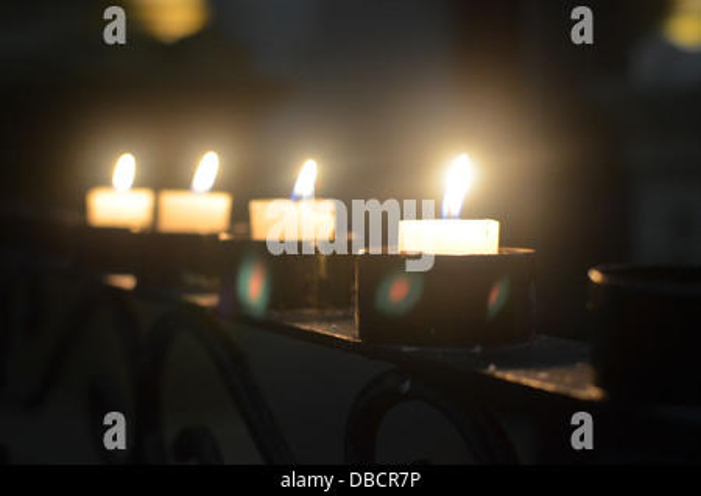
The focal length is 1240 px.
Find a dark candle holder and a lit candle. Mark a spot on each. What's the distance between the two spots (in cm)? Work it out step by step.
Dark candle holder: at (447, 300), depth ≈ 44.7 cm
Lit candle: at (450, 223), depth ≈ 46.4 cm
Offset in the image plane ≈ 2.8 cm
Depth offset = 46.4 − 44.7 = 1.7 cm
Total distance = √(offset in the image plane² + depth offset²) = √(2.8² + 1.7²) = 3.3 cm
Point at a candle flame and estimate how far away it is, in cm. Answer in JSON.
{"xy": [457, 186], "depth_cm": 48.8}
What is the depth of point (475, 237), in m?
0.466
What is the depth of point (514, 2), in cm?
64.9
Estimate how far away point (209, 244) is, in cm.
64.9
